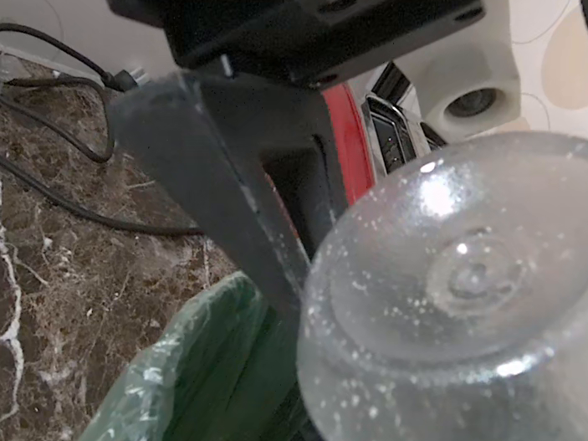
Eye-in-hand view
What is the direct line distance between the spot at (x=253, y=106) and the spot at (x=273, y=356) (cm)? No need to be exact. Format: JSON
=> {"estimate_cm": 15}
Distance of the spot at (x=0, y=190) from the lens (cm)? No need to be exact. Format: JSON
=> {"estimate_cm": 51}
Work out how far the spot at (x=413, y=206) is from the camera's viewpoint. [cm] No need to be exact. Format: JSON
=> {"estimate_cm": 10}
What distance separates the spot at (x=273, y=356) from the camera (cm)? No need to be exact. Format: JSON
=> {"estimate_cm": 26}
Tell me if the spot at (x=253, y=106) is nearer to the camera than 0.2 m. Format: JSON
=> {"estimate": true}
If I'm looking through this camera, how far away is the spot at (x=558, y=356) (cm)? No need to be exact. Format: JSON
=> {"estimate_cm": 7}
